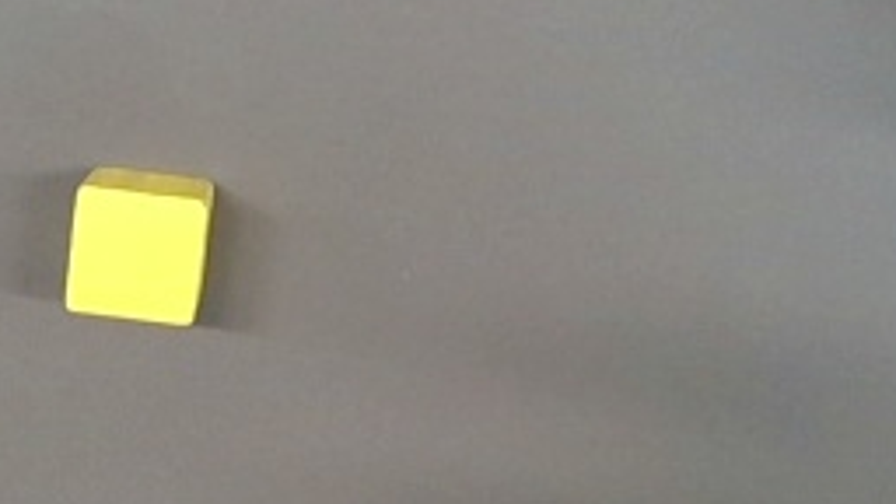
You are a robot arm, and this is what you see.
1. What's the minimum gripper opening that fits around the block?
0.055 m
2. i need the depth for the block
0.513 m
